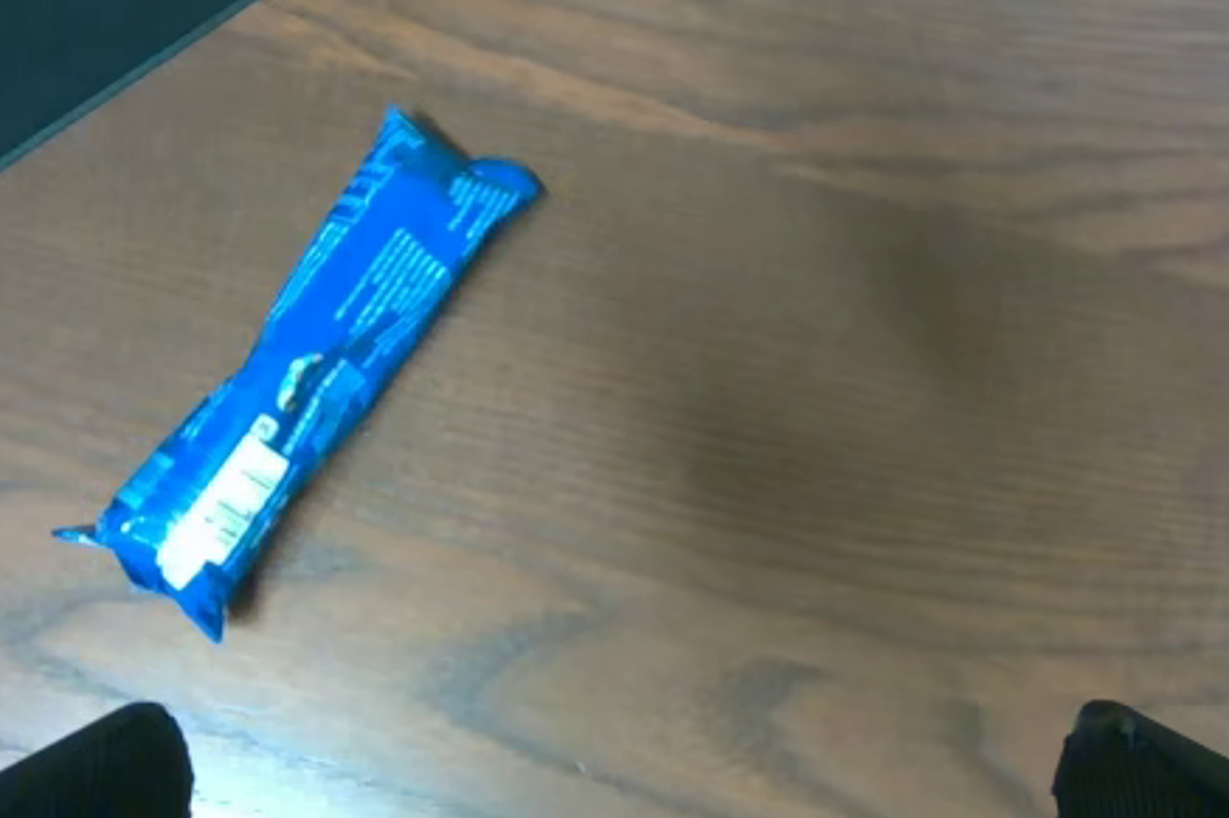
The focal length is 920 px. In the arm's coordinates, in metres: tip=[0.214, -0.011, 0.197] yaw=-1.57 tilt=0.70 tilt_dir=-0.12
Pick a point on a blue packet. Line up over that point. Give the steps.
Blue packet: at (184, 527)
Spot straight below the gripper: (547, 716)
Gap right in the image ≈ -0.110 m
Gap up in the image ≈ 0.054 m
Image right, in the arm's axes = (cos(yaw), sin(yaw)) = (cos(-1.57), sin(-1.57)) = (0.001, -1.000)
Image up, in the arm's axes = (-sin(yaw), cos(yaw)) = (1.000, 0.001)
Move = gap right * image right + gap up * image up = -0.110 * (0.001, -1.000) + 0.054 * (1.000, 0.001) = (0.054, 0.110) m
Target = tip + move = (0.214, -0.011) + (0.054, 0.110) = (0.268, 0.099) m
Distance to move = sqrt(0.054^2 + 0.110^2) = 0.123 m
Lined up before moving (within 0.02 m)? 0.123 >= 0.02, so no
